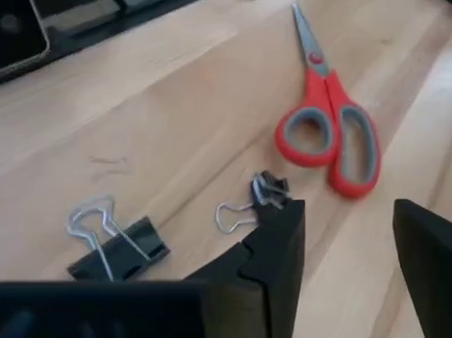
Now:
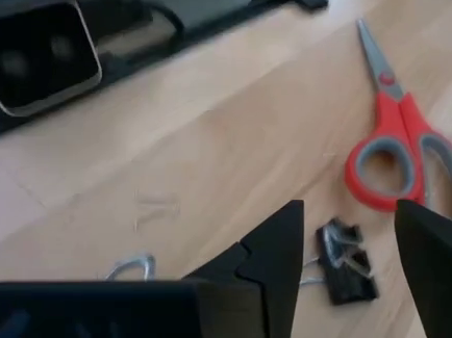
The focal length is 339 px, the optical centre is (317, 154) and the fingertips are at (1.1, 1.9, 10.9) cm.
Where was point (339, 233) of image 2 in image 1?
[268, 182]
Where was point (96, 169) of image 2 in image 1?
[49, 134]
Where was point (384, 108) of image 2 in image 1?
[312, 83]
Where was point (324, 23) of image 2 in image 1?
[262, 5]
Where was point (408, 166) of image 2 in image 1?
[329, 132]
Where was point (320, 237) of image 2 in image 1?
[251, 185]
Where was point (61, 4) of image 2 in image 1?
out of view
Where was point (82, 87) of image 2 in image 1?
[29, 61]
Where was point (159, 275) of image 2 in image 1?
[117, 218]
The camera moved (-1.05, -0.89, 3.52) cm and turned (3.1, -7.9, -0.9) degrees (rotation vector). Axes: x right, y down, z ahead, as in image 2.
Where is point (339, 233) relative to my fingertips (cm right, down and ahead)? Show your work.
Match in image 1: (268, 182)
Lens distortion: small
With the camera's turn undone = (268, 182) rotated by (-3.1, 7.9, 0.9) degrees = (314, 200)
Parallax in y = 200 - 233 = -33 px
Pixels from centre = 200 - 154 = 46 px
Depth = (focal length * move down - pixels from centre * move ahead) / parallax = (339 * (-0.89) - 46 * 3.52) / (-33) = (-301.71 - 161.92) / (-33) = -463.63 / (-33) = 14.0 cm
Right of the camera = (x - centre x) * depth / focal length = (339 - 317) * 14.0 / 339 = 0.9 cm
Down from the camera = (y - centre y) * depth / focal length = (233 - 154) * 14.0 / 339 = 3.3 cm
From the fingertips = (right, down, depth) - fingertips = (0.9, 3.3, 14.0) - (1.1, 1.9, 10.9) = (-0.2, 1.4, 3.1) cm
Between the fingers? no
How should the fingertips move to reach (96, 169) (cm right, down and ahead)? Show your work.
Match in image 1: (49, 134)
Lens distortion: small
With the camera's turn undone = (49, 134) rotated by (-3.1, 7.9, 0.9) degrees = (118, 150)
Parallax in x = 118 - 96 = 22 px
Pixels from centre = 118 - 317 = -199 px
Depth = (focal length * move right - pixels from centre * move ahead) / parallax = (339 * (-1.05) - (-199) * 3.52) / 22 = (-355.95 - (-700.48)) / 22 = 344.53 / 22 = 15.7 cm
Right of the camera = (x - centre x) * depth / focal length = (96 - 317) * 15.7 / 339 = -10.2 cm
Down from the camera = (y - centre y) * depth / focal length = (169 - 154) * 15.7 / 339 = 0.7 cm
From the fingertips = (right, down, depth) - fingertips = (-10.2, 0.7, 15.7) - (1.1, 1.9, 10.9) = (-11.3, -1.2, 4.8) cm
Between the fingers? no
